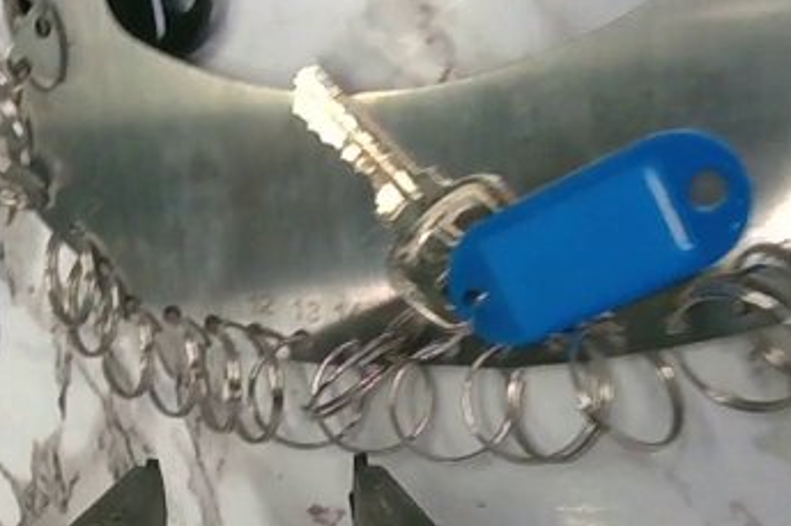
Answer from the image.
(1) If the blue-tagged key located at column 651, row 212 must leave the photo by the nearest side, which way does it travel, left or right?
Solution: Right
(2) Suppose the robot wants the blue-tagged key located at column 651, row 212 to leave its view as fast as possible. Should it rotate the camera right or left?
Solution: Left
